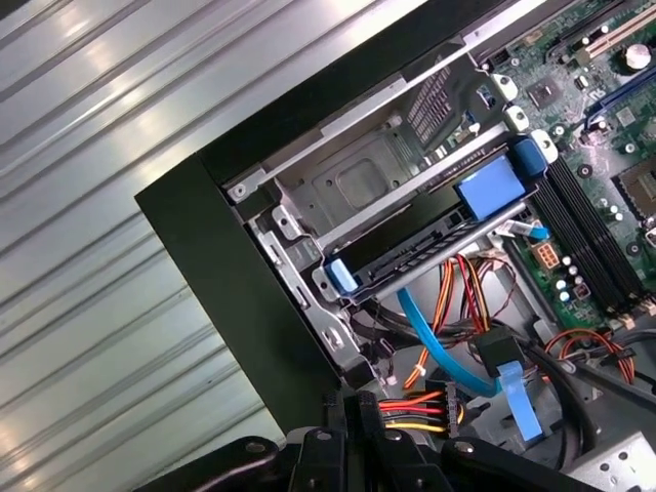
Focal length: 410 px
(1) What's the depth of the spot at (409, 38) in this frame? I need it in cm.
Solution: 17.7 centimetres
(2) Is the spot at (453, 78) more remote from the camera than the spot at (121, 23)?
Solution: no
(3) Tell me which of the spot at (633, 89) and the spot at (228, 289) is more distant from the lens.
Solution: the spot at (633, 89)
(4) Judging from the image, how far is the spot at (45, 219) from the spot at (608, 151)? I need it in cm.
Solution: 49.0 centimetres
